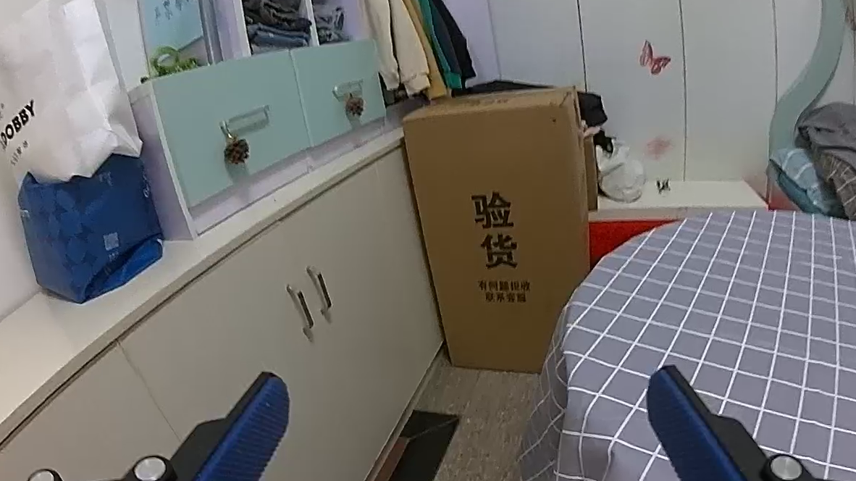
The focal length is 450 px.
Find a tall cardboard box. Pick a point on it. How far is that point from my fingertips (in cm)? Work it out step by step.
Where the fingertips would meet: at (464, 365), depth ≈ 13.1 cm
Tall cardboard box: at (496, 164), depth ≈ 112.3 cm
Ahead = object depth - fingertip depth = 112.3 - 13.1 = 99.2 cm
Right of the fingertips ≈ 8.0 cm
Down from the fingertips ≈ -24.8 cm
Straight-line distance = sqrt(ahead^2 + right^2 + down^2) = sqrt(99.2^2 + 8.0^2 + (-24.8)^2) = 102.6 cm
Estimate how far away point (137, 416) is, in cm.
45.5
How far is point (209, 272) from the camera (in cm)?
60.7
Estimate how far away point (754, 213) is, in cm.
58.8
